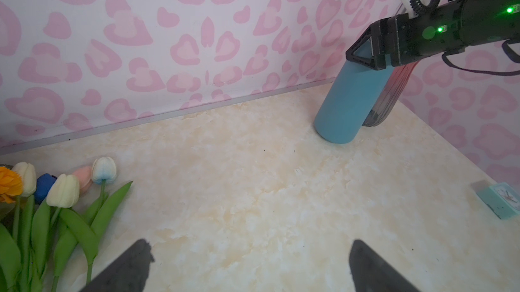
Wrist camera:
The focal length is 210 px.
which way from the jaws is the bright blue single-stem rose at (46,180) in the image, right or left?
left
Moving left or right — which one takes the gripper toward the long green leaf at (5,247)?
left
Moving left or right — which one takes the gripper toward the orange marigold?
left
